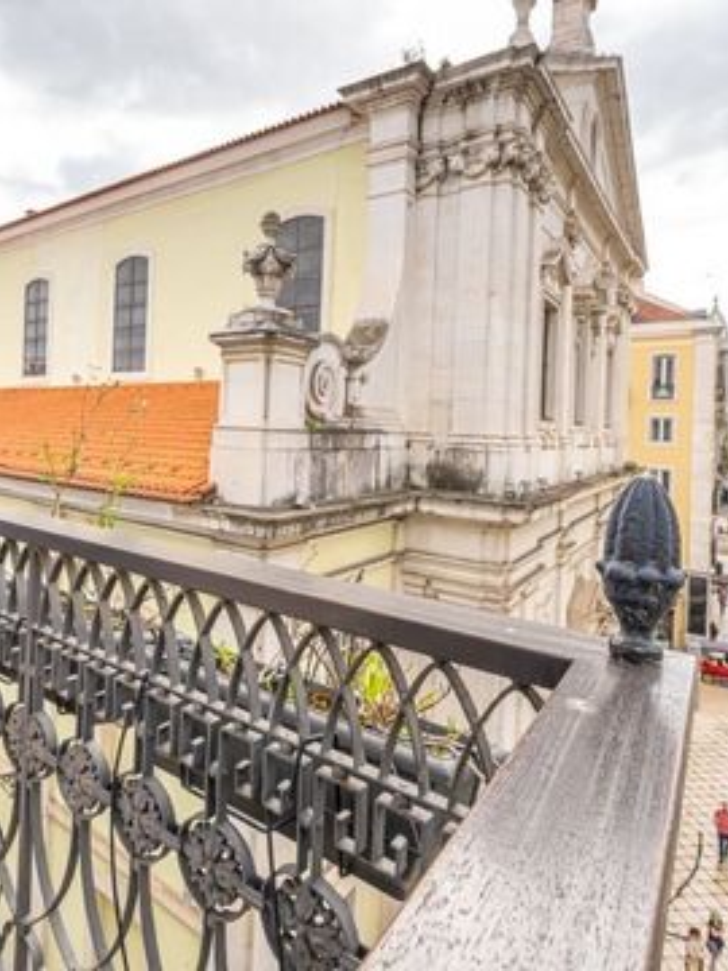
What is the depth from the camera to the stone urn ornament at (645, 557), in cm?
128.6
